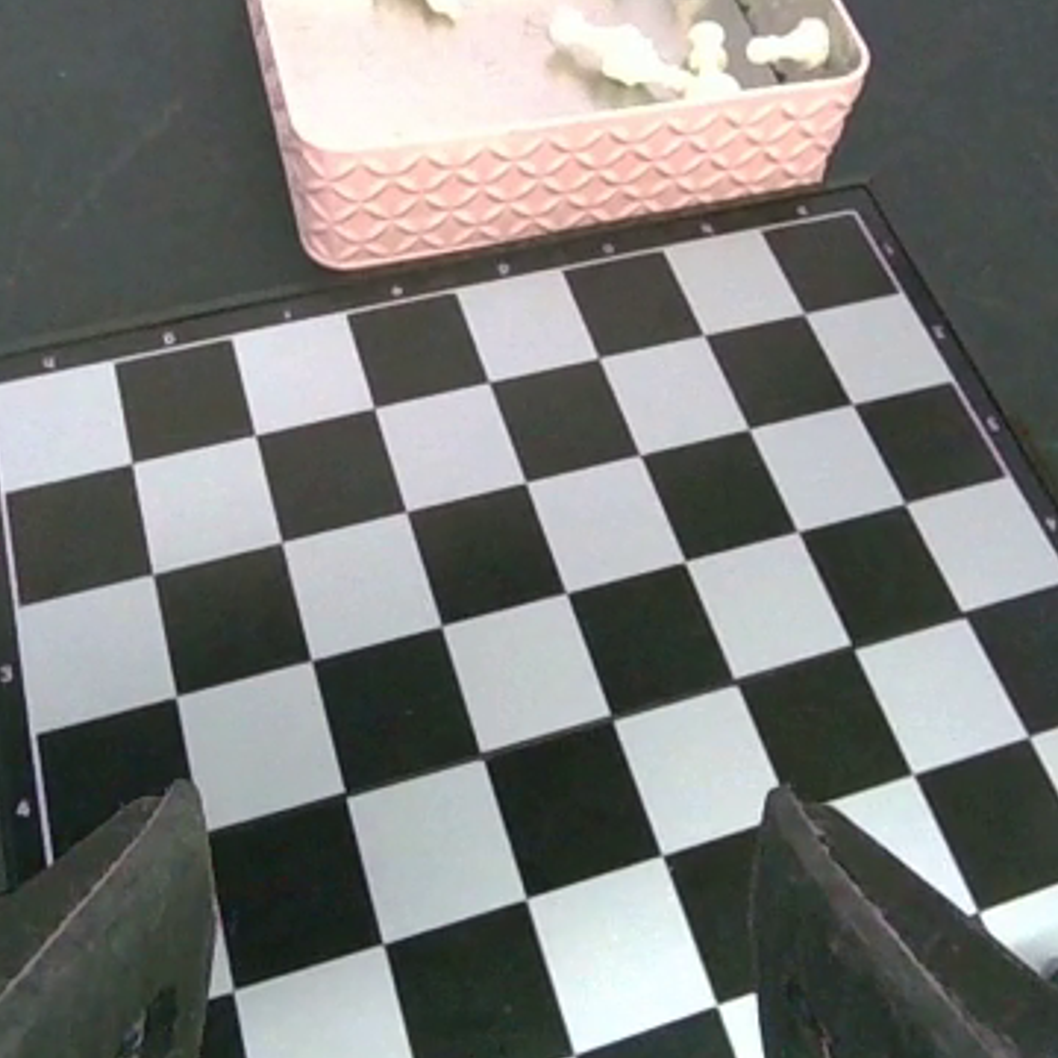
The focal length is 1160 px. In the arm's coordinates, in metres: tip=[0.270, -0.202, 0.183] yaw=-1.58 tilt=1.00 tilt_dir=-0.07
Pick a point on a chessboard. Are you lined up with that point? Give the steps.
Chessboard: pixel (506, 636)
Spot straight below the gripper: (416, 1040)
Offset right in the image ≈ 0.018 m
Offset up in the image ≈ 0.087 m
Image right, in the arm's axes = (cos(yaw), sin(yaw)) = (cos(-1.58), sin(-1.58)) = (-0.009, -1.000)
Image up, in the arm's axes = (-sin(yaw), cos(yaw)) = (1.000, -0.009)
Move = offset right × image right + offset up × image up = 0.018 × (-0.009, -1.000) + 0.087 × (1.000, -0.009) = (0.087, -0.019) m
New position = tip + move = (0.270, -0.202) + (0.087, -0.019) = (0.357, -0.221) m
Length of the move = √(0.087² + (-0.019)²) = 0.089 m
Lined up (within 0.02 m)? 0.089 ≥ 0.02, so no
